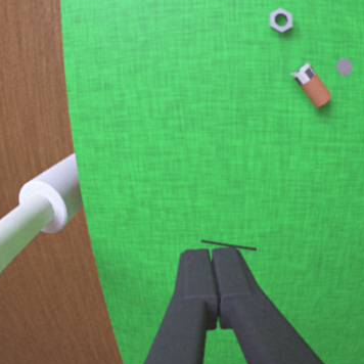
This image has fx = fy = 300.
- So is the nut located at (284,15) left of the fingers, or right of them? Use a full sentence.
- Compared with the jaws, the nut located at (284,15) is off to the right.
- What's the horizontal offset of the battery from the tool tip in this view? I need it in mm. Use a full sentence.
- To line the gripper up with the battery, it needs to move 137 mm right.
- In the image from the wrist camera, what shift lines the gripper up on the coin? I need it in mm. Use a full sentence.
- Before approaching the coin, the arm must first move 189 mm right and 120 mm up.
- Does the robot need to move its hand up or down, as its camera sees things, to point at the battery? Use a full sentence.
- As shown by the wrist cam, the gripper reaches the battery in aim by moving up.
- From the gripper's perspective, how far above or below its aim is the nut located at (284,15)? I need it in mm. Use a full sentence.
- The TCP, moving up or down in the tool frame to center on the nut located at (284,15), needs to go 175 mm up.
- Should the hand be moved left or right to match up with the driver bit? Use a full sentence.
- The lateral correction needed for the driver bit is to the right.
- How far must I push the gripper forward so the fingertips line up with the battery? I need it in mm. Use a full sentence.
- The gripper's remaining advance to be level with the battery is 219 mm.
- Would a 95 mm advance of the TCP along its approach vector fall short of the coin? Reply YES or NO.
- YES
